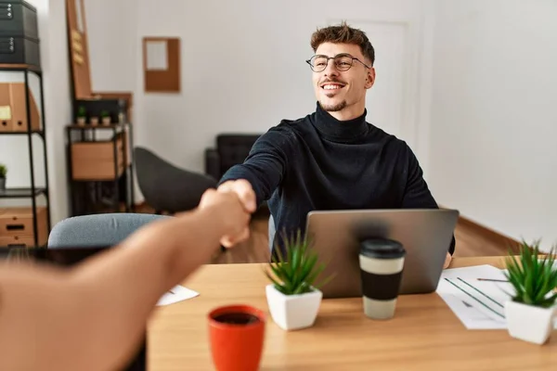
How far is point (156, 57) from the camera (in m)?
6.227
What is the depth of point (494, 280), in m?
1.382
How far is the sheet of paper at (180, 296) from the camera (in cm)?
122.8
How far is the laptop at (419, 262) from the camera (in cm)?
109.7
